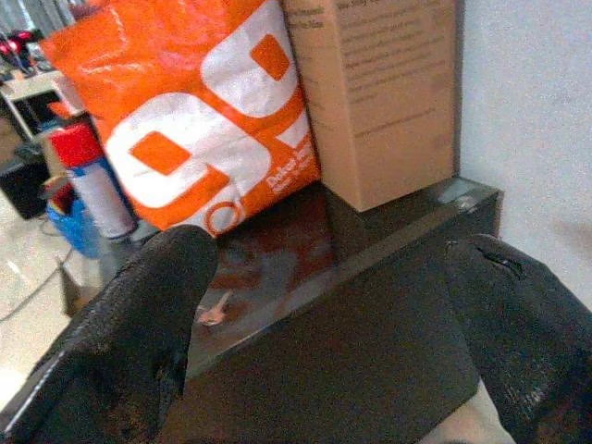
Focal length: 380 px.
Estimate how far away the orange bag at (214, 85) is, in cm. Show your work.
Actual span: about 30.1 cm
Edges: (104, 149), (290, 42)
Apparent span = sqrt((290 - 104)^2 + (149 - 42)^2) = 215 px
Depth = focal length * actual span / apparent span = 380 * 30.1 / 215 = 53.2 cm
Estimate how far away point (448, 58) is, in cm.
49.4
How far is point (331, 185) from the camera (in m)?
0.626
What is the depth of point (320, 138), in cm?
59.1
